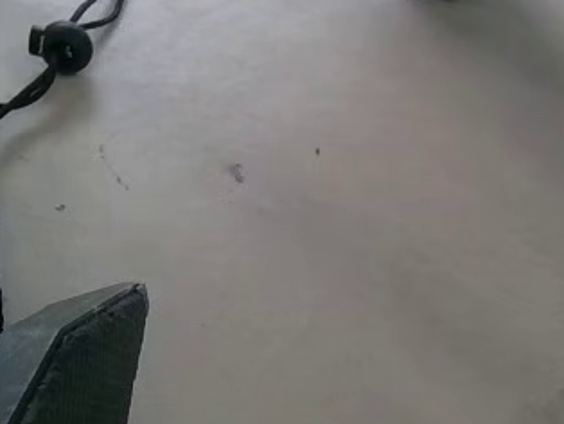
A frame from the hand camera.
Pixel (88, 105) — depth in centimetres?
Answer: 20.3 centimetres
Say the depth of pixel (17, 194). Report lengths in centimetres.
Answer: 17.2 centimetres
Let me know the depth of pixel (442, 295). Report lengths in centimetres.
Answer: 18.2 centimetres
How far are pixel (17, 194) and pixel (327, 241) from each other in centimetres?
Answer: 7.7 centimetres
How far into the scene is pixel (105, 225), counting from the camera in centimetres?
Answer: 17.2 centimetres
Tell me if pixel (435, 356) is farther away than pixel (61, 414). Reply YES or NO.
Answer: YES
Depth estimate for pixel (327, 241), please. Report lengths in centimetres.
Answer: 18.7 centimetres
